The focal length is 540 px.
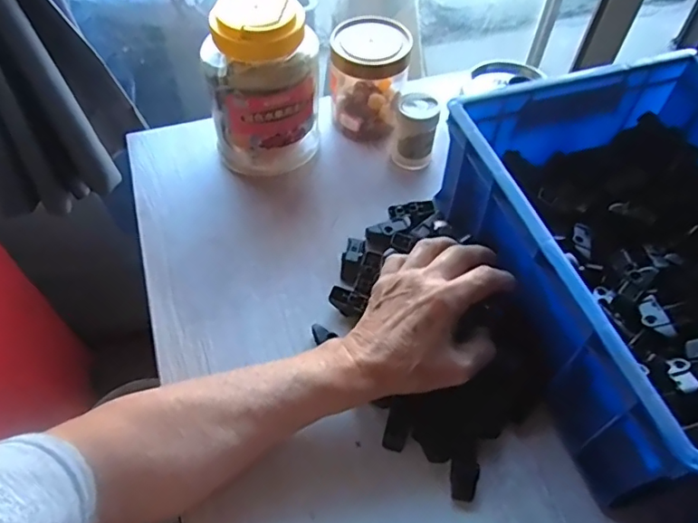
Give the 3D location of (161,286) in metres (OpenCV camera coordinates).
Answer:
(-0.181, 0.024, 0.510)

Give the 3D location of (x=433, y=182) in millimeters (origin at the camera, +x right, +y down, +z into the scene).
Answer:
(93, -88, 603)

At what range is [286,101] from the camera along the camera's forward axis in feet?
1.75

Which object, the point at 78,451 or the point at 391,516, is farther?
the point at 391,516

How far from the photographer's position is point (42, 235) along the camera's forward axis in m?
0.99

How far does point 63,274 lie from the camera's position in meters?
1.06

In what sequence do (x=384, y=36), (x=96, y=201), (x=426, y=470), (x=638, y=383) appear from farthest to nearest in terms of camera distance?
(x=96, y=201), (x=384, y=36), (x=426, y=470), (x=638, y=383)

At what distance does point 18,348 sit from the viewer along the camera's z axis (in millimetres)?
1054

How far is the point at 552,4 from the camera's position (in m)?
0.86

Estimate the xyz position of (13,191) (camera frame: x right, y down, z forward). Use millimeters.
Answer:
(-429, -89, 670)

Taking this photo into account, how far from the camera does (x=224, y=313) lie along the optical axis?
498 mm

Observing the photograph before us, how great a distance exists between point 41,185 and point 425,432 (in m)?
0.56

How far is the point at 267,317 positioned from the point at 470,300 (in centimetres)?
19.1

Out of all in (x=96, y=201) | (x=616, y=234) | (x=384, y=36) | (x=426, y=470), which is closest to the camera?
(x=426, y=470)

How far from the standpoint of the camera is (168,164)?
1.972 ft

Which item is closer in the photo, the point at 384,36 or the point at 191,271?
the point at 191,271

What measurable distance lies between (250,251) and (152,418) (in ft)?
0.71

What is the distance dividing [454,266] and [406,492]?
0.18m

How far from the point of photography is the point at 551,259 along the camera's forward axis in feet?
1.27

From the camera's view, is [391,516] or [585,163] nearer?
[391,516]

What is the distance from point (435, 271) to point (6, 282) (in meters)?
0.92

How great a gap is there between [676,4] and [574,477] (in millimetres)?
2490

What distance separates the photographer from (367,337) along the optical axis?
1.339 ft
